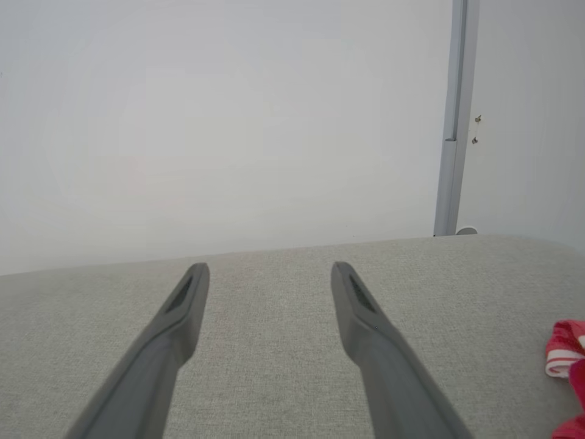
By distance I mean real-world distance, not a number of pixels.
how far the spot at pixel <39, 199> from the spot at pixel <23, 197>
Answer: 3.7 centimeters.
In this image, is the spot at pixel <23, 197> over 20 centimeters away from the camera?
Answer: Yes.
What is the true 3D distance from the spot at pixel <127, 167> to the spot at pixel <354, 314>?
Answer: 59.6 centimeters.
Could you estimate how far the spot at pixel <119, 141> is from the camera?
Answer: 53.5 centimeters.
